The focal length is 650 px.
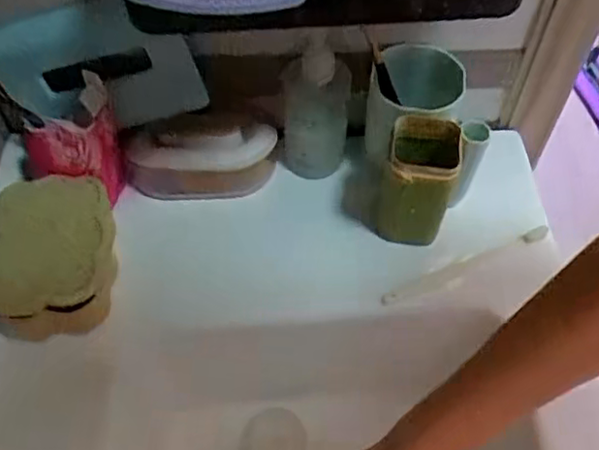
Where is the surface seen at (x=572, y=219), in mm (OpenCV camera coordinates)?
(674, -13, 1563)

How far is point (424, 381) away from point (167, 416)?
0.239 m

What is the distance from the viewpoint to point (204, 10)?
0.349 metres

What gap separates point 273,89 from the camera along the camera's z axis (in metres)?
0.561

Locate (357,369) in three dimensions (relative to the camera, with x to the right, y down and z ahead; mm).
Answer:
(54, 132, 600)

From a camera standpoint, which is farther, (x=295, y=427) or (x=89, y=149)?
(x=295, y=427)

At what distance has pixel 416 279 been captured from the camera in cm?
55.0

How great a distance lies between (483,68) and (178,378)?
0.384 m

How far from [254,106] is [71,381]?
27.1 cm

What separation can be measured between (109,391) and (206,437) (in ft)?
0.312

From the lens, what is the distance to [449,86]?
598 mm

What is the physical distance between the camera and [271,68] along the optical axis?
545 millimetres

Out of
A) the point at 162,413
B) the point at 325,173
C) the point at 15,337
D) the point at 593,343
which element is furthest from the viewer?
the point at 325,173

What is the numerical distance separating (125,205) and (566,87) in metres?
0.431

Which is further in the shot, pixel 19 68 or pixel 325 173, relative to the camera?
pixel 325 173

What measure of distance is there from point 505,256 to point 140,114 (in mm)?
345

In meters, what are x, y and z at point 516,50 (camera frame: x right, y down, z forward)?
(0.195, -0.157, 0.565)

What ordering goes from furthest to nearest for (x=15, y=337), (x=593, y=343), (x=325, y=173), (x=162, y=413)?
(x=325, y=173)
(x=162, y=413)
(x=15, y=337)
(x=593, y=343)

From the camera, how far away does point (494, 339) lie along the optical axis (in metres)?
0.407

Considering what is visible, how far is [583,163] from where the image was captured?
1496 millimetres

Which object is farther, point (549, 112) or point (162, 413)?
point (549, 112)

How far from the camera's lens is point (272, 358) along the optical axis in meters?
0.577

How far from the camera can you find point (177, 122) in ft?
1.884
